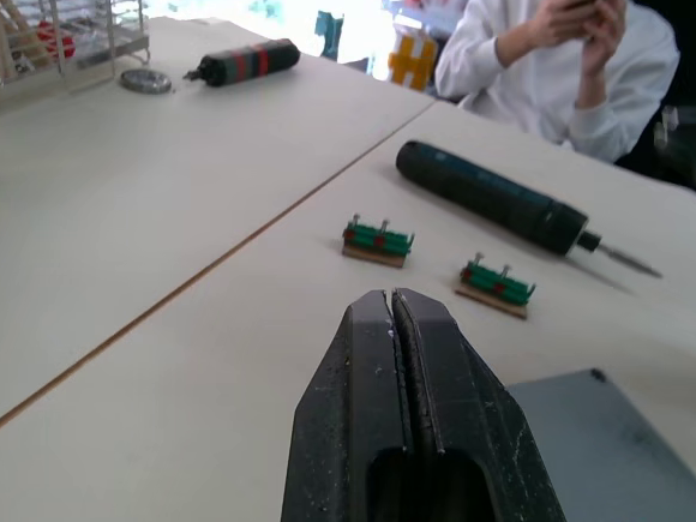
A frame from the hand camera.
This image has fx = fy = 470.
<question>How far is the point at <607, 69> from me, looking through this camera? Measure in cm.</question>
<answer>84.0</answer>
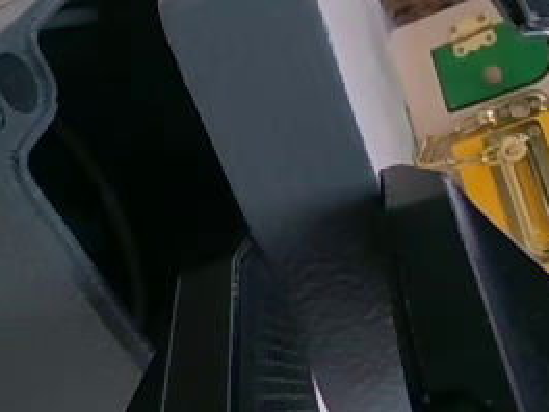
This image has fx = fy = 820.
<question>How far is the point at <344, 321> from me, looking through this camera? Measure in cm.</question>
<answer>9.9</answer>
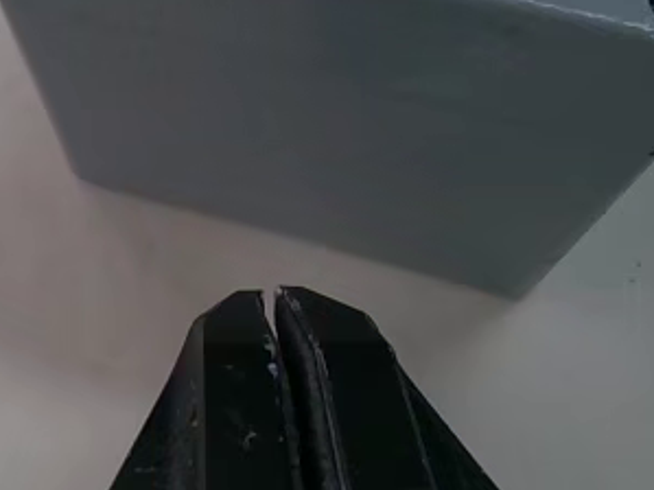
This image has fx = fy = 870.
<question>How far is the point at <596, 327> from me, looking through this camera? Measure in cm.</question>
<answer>12.4</answer>
